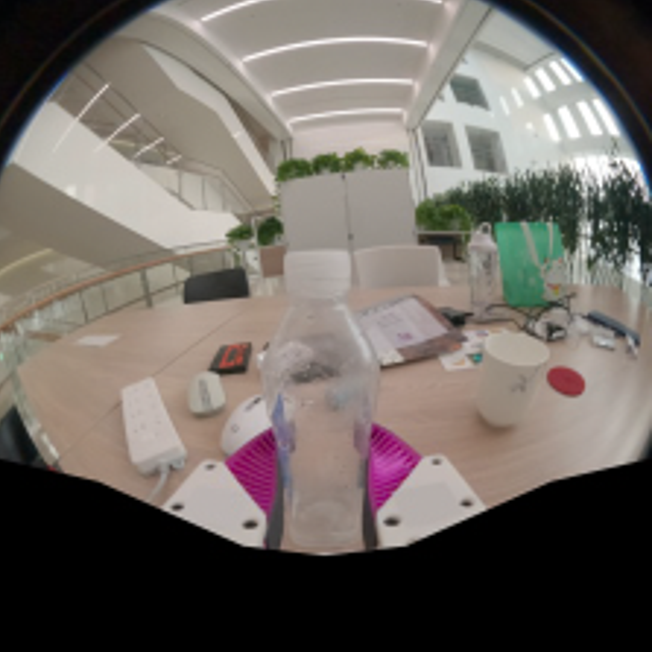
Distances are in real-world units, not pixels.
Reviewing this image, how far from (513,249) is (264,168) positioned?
7.754 meters

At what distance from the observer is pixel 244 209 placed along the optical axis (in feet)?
20.231

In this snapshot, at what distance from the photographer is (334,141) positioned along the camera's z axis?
21.388ft

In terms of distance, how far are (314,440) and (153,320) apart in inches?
48.15

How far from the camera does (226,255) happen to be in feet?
17.148

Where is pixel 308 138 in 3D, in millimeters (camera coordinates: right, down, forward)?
(-575, -6104, 6669)

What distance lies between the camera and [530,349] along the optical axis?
22.3cm

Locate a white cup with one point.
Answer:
[513,378]

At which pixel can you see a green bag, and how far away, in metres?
[518, 267], 0.565 metres

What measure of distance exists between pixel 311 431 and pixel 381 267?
3.384 feet

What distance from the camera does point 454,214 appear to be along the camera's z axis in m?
2.671

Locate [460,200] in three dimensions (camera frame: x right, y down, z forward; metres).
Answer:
(2.568, -2.391, 3.938)

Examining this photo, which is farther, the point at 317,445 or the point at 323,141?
the point at 323,141

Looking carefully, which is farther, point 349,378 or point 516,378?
point 516,378

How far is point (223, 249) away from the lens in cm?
494.6

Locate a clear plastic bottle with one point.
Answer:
[323,437]

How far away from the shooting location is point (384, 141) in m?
6.143

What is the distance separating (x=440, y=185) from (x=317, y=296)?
7.615m

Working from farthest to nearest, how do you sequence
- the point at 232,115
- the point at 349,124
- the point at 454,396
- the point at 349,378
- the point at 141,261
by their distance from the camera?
the point at 349,124, the point at 232,115, the point at 141,261, the point at 454,396, the point at 349,378

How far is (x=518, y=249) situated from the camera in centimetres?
55.1
